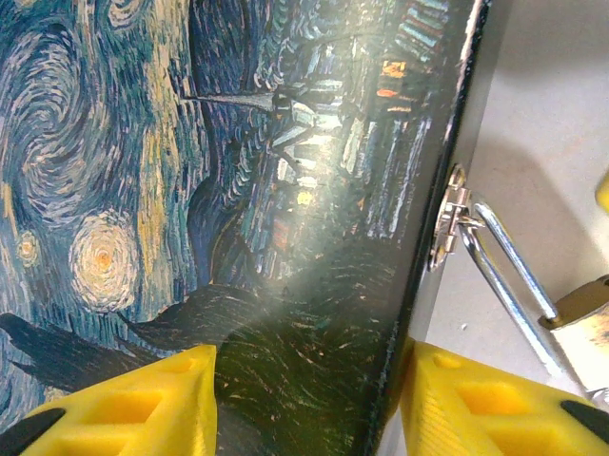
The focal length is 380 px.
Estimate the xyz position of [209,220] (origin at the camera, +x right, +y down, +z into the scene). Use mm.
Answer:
(-24, -2, 93)

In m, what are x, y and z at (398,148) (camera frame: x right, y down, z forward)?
(0.018, -0.016, 0.074)

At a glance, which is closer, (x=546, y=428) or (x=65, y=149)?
(x=546, y=428)

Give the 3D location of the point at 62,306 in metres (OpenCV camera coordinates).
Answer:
(-0.076, 0.025, 0.115)

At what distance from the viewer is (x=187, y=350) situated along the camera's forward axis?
8.9 centimetres

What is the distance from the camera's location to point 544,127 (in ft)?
0.441

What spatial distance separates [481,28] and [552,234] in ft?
0.313

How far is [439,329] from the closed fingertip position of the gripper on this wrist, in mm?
78

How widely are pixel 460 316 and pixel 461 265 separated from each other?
0.020 m

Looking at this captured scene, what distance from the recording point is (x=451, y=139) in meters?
0.071

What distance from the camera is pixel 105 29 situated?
0.102 meters

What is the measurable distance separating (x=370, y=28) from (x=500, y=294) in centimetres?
11.1

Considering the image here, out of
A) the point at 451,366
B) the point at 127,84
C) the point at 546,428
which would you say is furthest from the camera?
the point at 127,84

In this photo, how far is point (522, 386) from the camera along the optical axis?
0.069 meters

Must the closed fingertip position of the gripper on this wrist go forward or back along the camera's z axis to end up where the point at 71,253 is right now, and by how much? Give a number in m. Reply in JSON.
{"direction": "forward", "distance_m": 0.019}

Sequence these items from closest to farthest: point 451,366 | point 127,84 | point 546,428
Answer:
point 546,428
point 451,366
point 127,84

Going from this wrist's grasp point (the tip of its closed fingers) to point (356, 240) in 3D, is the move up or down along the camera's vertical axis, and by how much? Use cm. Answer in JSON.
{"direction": "up", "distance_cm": 3.2}

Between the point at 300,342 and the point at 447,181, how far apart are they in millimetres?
47

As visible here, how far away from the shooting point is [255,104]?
3.41 inches

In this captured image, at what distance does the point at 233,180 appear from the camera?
0.295 ft

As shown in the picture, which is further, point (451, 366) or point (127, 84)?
point (127, 84)

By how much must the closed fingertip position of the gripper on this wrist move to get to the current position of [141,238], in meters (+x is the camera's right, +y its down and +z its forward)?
(-0.046, -0.032, 0.009)

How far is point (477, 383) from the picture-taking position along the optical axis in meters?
0.071

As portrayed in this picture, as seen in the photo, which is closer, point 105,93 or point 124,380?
point 124,380

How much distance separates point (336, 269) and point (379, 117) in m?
0.033

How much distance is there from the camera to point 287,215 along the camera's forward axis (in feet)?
0.277

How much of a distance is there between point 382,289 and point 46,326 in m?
0.109
